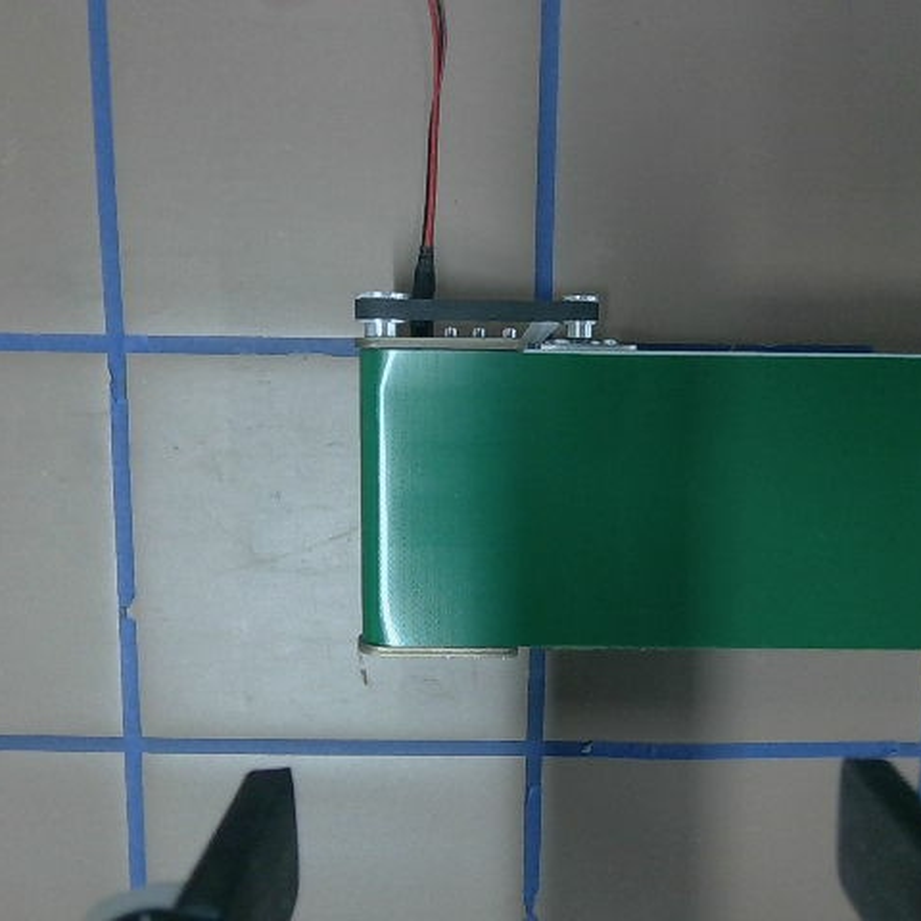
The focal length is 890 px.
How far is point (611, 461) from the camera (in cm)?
43.8
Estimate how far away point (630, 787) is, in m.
0.54
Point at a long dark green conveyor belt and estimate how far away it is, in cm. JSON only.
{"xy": [586, 497], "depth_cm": 44.1}
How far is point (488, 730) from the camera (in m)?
0.53
